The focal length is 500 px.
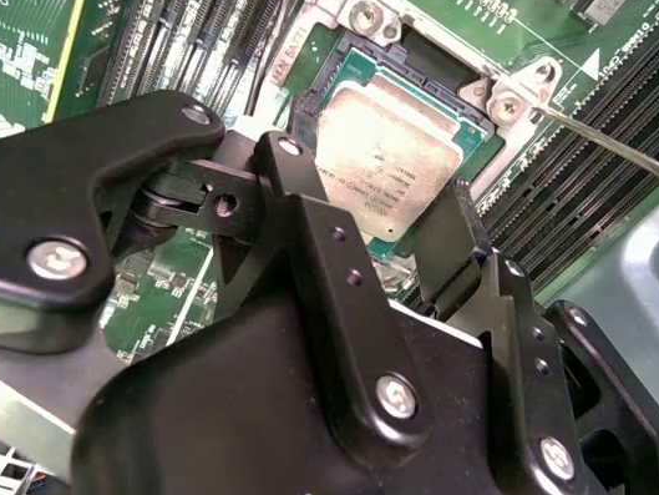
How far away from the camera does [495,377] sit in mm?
89

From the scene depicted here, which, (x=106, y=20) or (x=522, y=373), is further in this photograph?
(x=106, y=20)

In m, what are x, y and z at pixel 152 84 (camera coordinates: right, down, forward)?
(-0.050, -0.046, 0.141)

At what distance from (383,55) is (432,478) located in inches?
4.16

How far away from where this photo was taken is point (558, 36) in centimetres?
13.2

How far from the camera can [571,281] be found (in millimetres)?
180

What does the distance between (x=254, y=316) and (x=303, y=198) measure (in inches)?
1.08

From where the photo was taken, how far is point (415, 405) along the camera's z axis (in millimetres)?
67

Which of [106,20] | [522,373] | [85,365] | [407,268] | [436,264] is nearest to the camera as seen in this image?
[85,365]

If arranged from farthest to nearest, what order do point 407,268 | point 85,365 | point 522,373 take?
1. point 407,268
2. point 522,373
3. point 85,365

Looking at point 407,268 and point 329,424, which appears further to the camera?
point 407,268

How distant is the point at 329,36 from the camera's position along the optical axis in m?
0.134

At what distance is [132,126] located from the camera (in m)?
0.092

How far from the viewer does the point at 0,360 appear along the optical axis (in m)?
0.060

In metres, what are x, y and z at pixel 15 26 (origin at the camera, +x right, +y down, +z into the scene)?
(-0.086, -0.061, 0.136)

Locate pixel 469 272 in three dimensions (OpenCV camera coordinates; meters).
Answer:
(0.037, 0.007, 0.129)

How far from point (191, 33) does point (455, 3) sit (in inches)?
2.78

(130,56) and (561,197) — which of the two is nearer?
(130,56)

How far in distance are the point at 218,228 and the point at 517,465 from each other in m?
0.075

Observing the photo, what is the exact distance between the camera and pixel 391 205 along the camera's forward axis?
159 mm

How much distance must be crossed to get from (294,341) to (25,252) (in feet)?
0.123

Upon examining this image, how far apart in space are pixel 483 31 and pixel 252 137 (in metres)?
0.069

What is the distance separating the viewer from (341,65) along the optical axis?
0.133 meters
